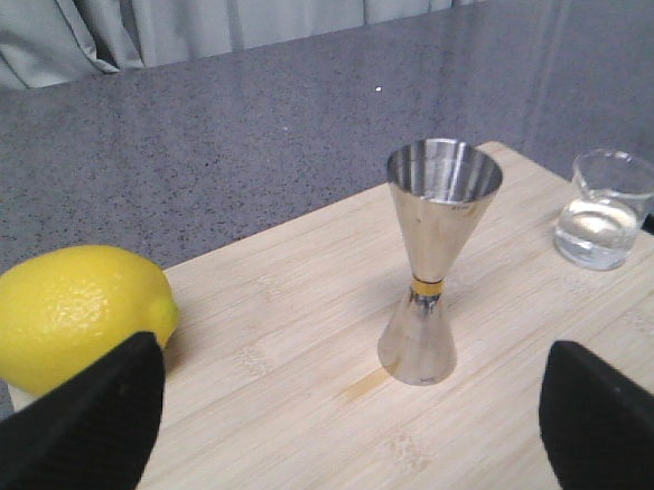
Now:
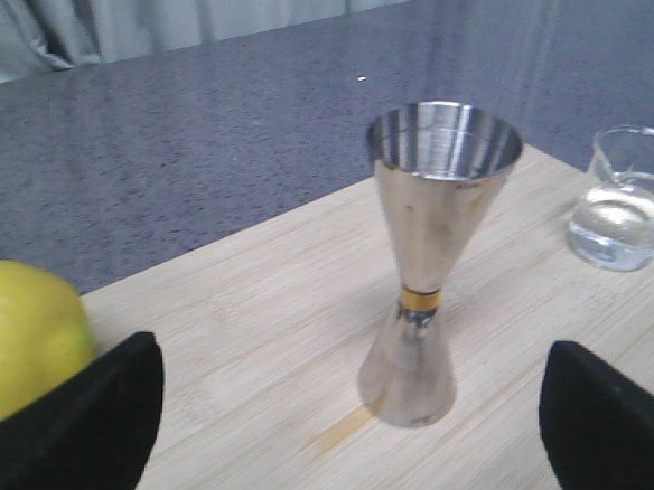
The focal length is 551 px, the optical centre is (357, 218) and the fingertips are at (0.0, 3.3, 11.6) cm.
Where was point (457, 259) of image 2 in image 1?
[456, 258]
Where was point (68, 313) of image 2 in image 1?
[161, 286]
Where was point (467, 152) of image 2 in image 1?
[463, 177]
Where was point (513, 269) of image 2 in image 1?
[506, 265]
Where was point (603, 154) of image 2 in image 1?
[580, 175]
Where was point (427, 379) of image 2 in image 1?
[433, 349]
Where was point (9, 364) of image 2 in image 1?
[127, 322]
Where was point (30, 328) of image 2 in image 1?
[138, 296]
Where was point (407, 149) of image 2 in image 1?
[416, 174]
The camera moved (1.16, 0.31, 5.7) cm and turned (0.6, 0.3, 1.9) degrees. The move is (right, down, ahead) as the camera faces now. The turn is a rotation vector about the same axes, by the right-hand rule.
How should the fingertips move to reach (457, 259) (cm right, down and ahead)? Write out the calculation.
Match in image 1: (456, 258)
Lens distortion: small
With the camera's turn undone = (456, 258) rotated by (-0.6, -0.3, -1.9) degrees = (454, 261)
Disparity in x = 454 - 457 = -3 px, too small to triangulate
Depth by eye: about 18.5 cm
Right of the camera = (x - centre x) * depth / focal length = (457 - 357) * 18.5 / 551 = 3.4 cm
Down from the camera = (y - centre y) * depth / focal length = (259 - 218) * 18.5 / 551 = 1.4 cm
From the fingertips = (right, down, depth) - fingertips = (3.4, 1.4, 18.5) - (0.0, 3.3, 11.6) = (3.4, -1.9, 6.9) cm
Between the fingers? no
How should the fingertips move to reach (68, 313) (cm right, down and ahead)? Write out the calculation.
Match in image 1: (161, 286)
Lens distortion: small
With the camera's turn undone = (161, 286) rotated by (-0.6, -0.3, -1.9) degrees = (160, 299)
Disparity in x = 160 - 68 = 92 px
Pixels from centre = 160 - 357 = -197 px
Depth = (focal length * move right - pixels from centre * move ahead) / disparity = (551 * 1.16 - (-197) * 5.7) / 92 = (639.16 - (-1122.9)) / 92 = 1762.06 / 92 = 19.2 cm
Right of the camera = (x - centre x) * depth / focal length = (68 - 357) * 19.2 / 551 = -10.1 cm
Down from the camera = (y - centre y) * depth / focal length = (313 - 218) * 19.2 / 551 = 3.3 cm
From the fingertips = (right, down, depth) - fingertips = (-10.1, 3.3, 19.2) - (0.0, 3.3, 11.6) = (-10.1, 0.0, 7.6) cm
Between the fingers? no
